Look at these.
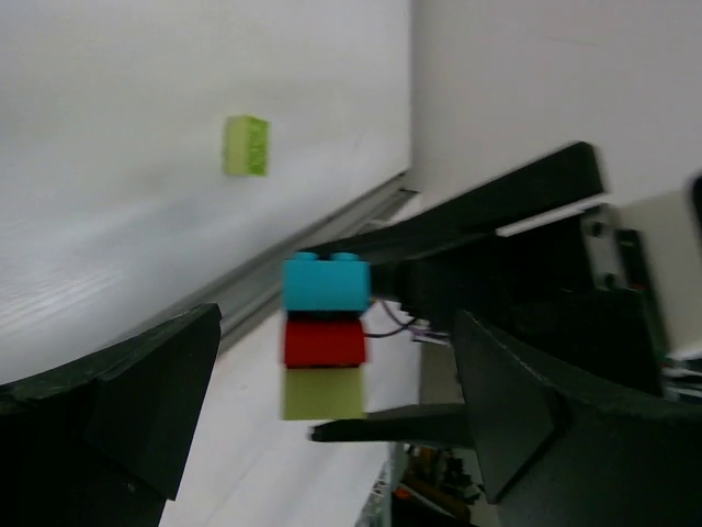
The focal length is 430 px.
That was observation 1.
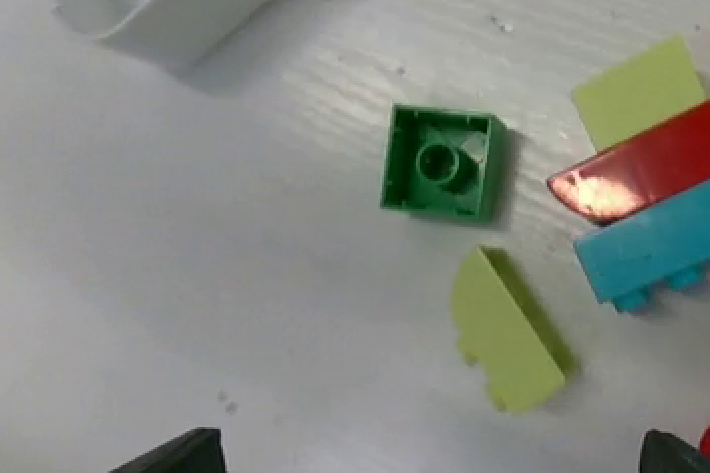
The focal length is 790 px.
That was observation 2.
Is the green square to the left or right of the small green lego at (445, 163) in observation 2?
Right
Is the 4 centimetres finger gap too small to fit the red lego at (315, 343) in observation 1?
No
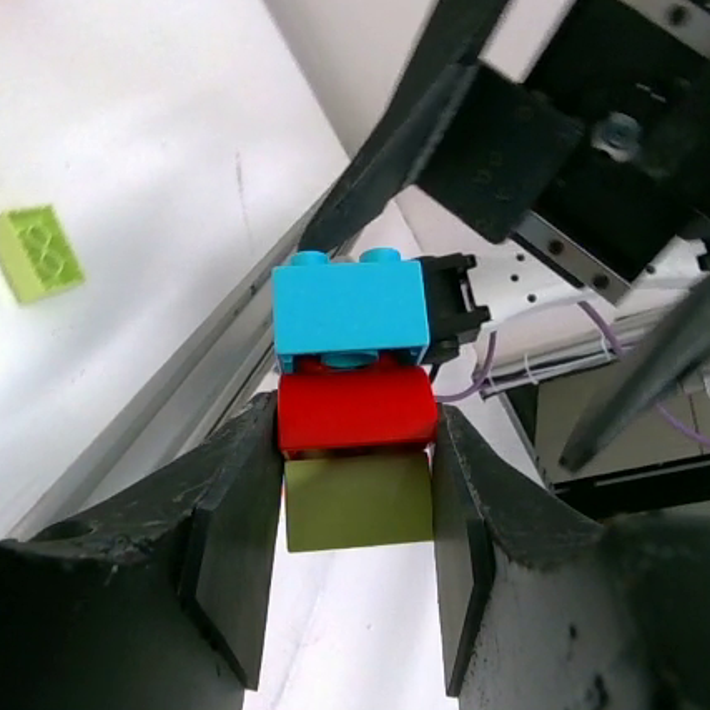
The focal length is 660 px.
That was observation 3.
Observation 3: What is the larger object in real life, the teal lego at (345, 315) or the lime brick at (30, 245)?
The lime brick
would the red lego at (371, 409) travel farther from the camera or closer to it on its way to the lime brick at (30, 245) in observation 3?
Farther
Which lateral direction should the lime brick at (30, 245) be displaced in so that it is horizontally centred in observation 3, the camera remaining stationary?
Right
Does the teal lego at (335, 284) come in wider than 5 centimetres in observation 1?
No
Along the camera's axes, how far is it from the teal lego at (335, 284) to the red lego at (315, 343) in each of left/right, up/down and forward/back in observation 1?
0.8 centimetres to the left; 2.2 centimetres down; 0.3 centimetres forward
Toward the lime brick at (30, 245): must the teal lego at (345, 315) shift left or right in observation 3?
Left
